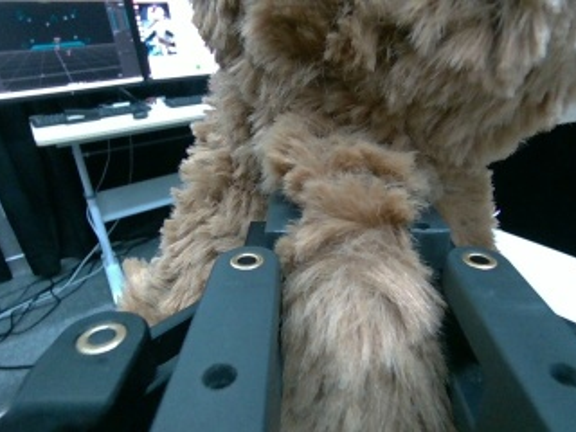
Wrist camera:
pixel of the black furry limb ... no black furry limb in this image
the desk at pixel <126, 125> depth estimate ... 1.47 m
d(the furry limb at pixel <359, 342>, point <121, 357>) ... 0.04 m
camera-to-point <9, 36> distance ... 1.51 m
